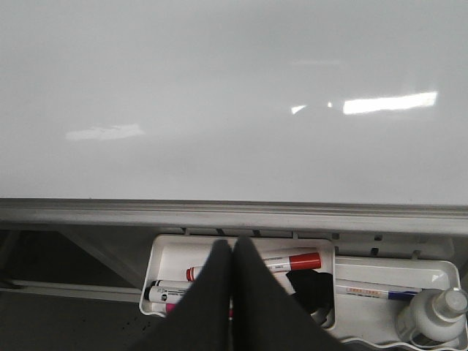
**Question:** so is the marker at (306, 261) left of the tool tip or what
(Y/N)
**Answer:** N

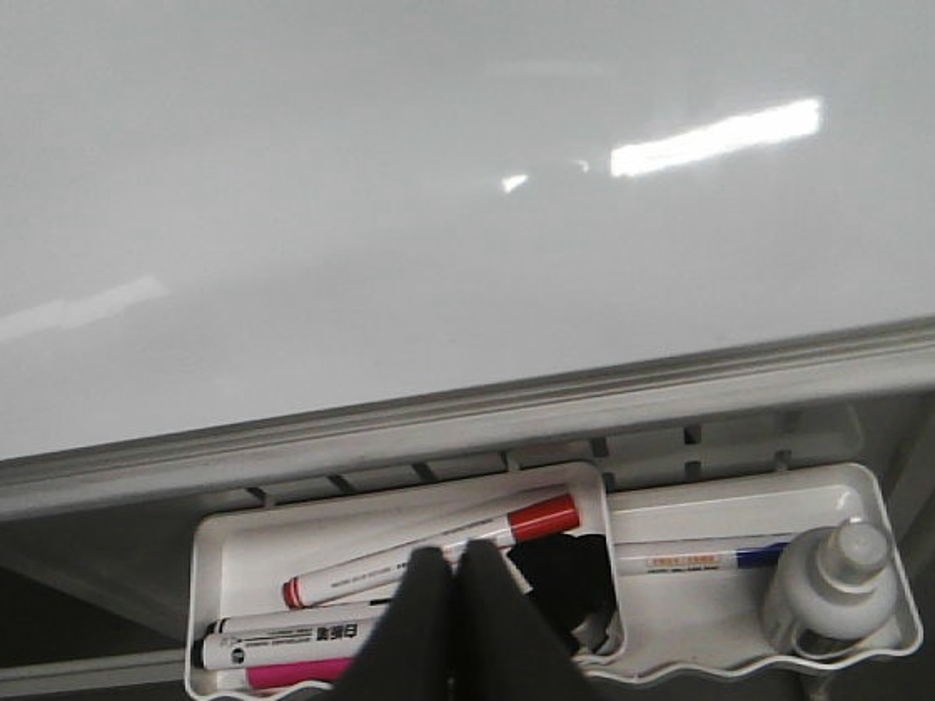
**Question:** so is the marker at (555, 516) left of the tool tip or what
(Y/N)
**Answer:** N

